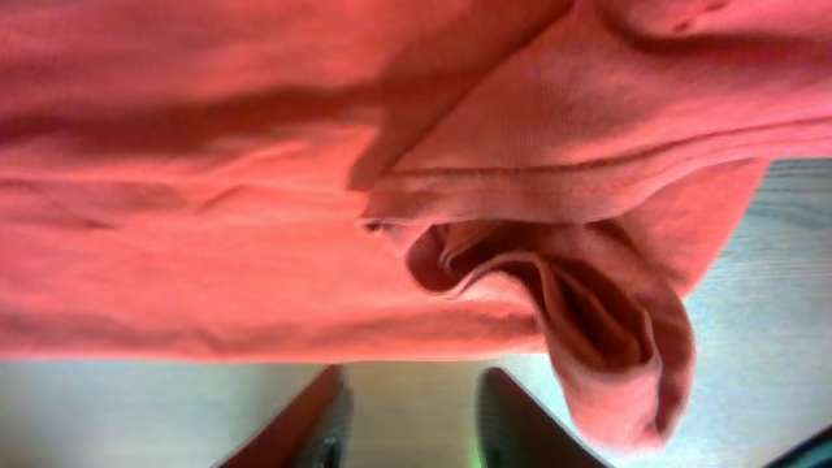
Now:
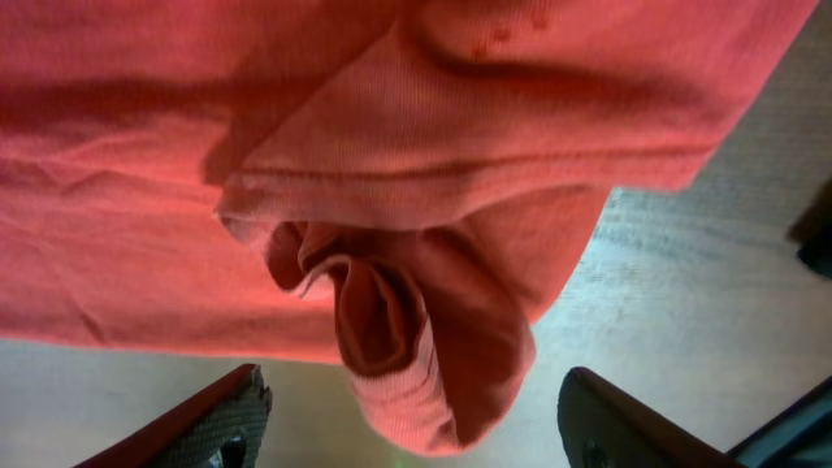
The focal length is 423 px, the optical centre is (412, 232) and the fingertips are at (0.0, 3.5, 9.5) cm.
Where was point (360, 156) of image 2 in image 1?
[544, 148]
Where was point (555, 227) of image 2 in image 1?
[711, 205]
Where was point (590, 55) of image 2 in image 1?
[794, 17]
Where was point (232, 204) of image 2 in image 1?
[388, 209]
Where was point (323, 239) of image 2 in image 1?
[472, 238]
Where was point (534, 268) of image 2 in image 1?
[682, 248]
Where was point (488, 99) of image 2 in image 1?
[688, 76]
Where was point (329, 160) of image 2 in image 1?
[506, 155]
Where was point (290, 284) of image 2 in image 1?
[437, 285]
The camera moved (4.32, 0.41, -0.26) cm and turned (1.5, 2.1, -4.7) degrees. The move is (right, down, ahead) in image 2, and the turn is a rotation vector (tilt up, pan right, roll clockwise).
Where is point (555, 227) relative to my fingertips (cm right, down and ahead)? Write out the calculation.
Match in image 1: (711, 205)
Lens distortion: small
Corrected for the turn = (711, 205) rotated by (-1.5, -2.1, 4.7) degrees = (689, 240)
Shift in x = 689 - 555 = 134 px
Pixels from centre = 689 - 412 = 277 px
Depth = (focal length · move right - pixels from centre · move ahead) / shift = (423 · 4.32 - 277 · (-0.26)) / 134 = (1827.36 - (-72.02)) / 134 = 1899.38 / 134 = 14.2 cm
Right of the camera = (x - centre x) · depth / focal length = (555 - 412) · 14.2 / 423 = 4.8 cm
Down from the camera = (y - centre y) · depth / focal length = (227 - 232) · 14.2 / 423 = -0.2 cm
Offset = (right, down, depth) - fingertips = (4.8, -0.2, 14.2) - (0.0, 3.5, 9.5) = (4.8, -3.7, 4.7) cm
If I closed now, would that point be between the fingertips? no
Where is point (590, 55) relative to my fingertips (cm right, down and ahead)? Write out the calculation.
Match in image 1: (794, 17)
Lens distortion: small
Corrected for the turn = (794, 17) rotated by (-1.5, -2.1, 4.7) degrees = (778, 67)
Shift in x = 778 - 590 = 188 px
Pixels from centre = 778 - 412 = 366 px
Depth = (focal length · move right - pixels from centre · move ahead) / shift = (423 · 4.32 - 366 · (-0.26)) / 188 = (1827.36 - (-95.16)) / 188 = 1922.52 / 188 = 10.2 cm
Right of the camera = (x - centre x) · depth / focal length = (590 - 412) · 10.2 / 423 = 4.3 cm
Down from the camera = (y - centre y) · depth / focal length = (55 - 232) · 10.2 / 423 = -4.3 cm
Offset = (right, down, depth) - fingertips = (4.3, -4.3, 10.2) - (0.0, 3.5, 9.5) = (4.3, -7.8, 0.7) cm
If I closed now, would that point be between the fingertips? no
